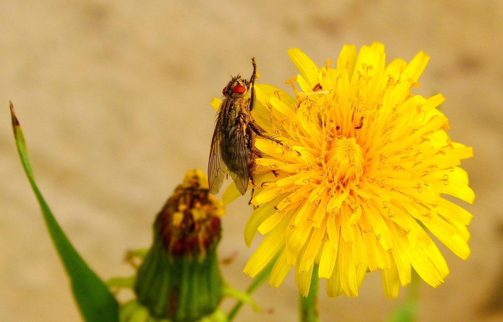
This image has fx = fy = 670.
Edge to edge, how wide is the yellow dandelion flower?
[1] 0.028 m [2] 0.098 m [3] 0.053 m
1
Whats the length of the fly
0.016 m.
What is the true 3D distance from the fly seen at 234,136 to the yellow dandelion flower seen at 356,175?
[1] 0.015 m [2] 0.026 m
1
